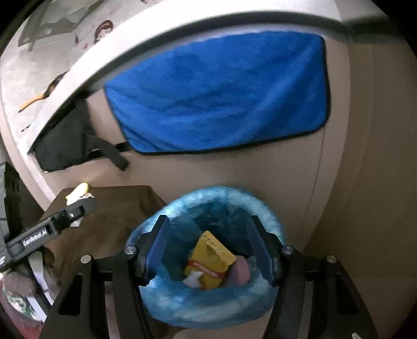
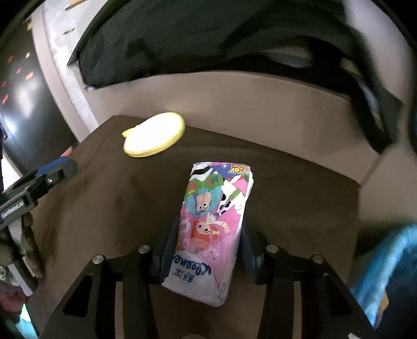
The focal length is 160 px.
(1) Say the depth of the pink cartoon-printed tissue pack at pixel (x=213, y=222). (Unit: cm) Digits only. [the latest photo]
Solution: 10.4
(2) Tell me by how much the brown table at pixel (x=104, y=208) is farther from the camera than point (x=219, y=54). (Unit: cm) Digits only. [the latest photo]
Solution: 4.0
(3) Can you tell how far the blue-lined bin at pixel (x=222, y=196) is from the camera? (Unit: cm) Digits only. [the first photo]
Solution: 28.2
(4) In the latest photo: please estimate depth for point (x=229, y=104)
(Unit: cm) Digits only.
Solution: 19.0
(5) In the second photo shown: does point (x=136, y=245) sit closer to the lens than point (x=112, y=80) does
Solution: yes
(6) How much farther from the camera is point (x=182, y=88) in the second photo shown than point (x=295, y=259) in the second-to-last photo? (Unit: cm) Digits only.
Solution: 15.1
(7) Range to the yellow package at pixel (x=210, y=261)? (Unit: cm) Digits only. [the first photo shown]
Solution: 29.3
